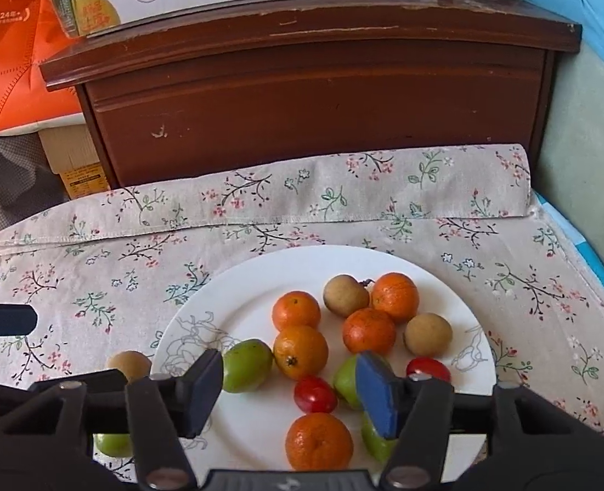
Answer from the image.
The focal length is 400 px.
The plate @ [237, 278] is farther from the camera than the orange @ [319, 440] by 11.5 cm.
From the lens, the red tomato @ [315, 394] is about 20.2 cm away.
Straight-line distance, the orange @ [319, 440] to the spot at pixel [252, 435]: 4.9 cm.
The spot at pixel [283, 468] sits 19.0 cm from the camera.
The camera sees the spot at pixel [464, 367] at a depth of 22.3 cm.
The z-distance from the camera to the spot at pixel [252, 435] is 20.6 cm.
